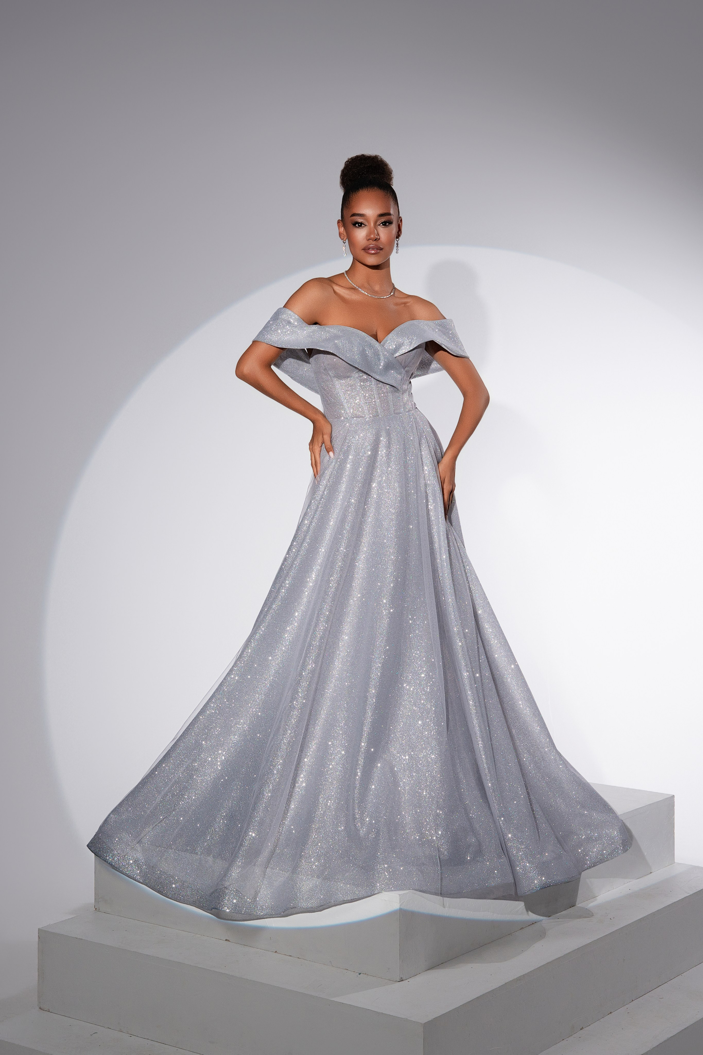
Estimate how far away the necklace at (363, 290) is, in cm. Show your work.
Opposite edges: (343, 274), (395, 287)
True span ~ 13.7 cm
Span in pixels = sqrt((395 - 343)**2 + (287 - 274)**2) = 54 px
Focal length ~ 1550 px
Depth = focal length * true span / span in pixels = 1550 * 13.7 / 54 = 393.2 cm
